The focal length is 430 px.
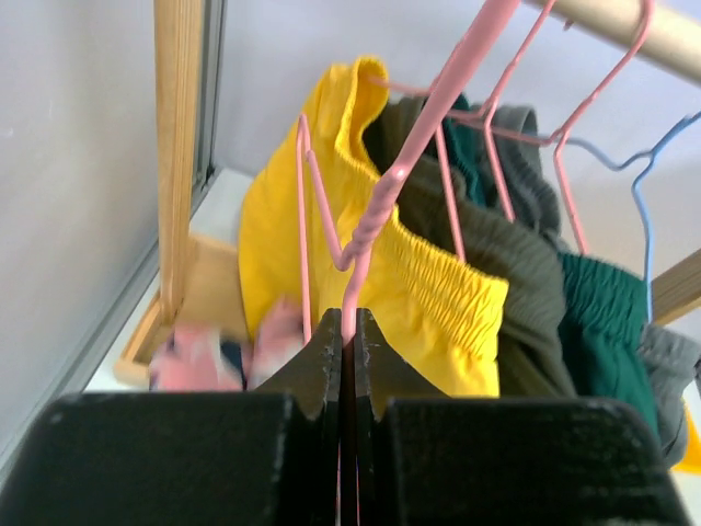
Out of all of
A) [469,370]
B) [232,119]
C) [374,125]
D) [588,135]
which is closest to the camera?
[469,370]

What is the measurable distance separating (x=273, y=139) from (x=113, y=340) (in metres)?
0.419

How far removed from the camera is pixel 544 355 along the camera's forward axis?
0.824 feet

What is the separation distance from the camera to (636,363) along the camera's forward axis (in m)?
0.273

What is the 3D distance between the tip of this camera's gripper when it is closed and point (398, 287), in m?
0.181

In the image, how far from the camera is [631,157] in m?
0.638

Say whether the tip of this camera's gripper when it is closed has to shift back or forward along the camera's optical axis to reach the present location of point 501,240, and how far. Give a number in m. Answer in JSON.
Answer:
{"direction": "forward", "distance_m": 0.123}

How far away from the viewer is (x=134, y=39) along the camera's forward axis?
18.04 inches

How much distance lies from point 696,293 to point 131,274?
2.458 ft

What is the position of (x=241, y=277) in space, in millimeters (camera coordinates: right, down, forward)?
(-173, 20, 647)

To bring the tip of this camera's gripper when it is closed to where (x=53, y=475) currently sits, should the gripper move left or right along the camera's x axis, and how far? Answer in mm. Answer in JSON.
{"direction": "left", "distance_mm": 19}

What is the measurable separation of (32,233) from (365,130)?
13.57 inches

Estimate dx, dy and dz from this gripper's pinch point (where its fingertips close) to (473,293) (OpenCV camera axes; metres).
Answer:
(0.073, -0.001, 0.100)

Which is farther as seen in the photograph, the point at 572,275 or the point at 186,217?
the point at 186,217

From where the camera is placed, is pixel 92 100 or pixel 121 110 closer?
pixel 92 100

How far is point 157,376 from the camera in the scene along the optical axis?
0.519m

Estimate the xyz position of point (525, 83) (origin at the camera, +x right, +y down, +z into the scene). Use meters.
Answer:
(0.242, -0.256, 0.590)

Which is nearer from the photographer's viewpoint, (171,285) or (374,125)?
(374,125)

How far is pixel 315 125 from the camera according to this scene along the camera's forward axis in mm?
477

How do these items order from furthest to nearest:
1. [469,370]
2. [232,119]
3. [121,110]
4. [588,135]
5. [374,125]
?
[232,119], [588,135], [121,110], [374,125], [469,370]

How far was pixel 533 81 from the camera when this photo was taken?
0.585 metres

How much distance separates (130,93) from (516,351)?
19.76 inches

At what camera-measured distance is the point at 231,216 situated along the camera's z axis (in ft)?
2.488

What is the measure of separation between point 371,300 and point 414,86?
1.324 ft

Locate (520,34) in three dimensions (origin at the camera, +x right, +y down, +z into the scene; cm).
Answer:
(21.7, -29.9, 54.2)

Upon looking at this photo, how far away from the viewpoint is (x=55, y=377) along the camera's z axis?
555 mm

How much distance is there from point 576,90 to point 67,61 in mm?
609
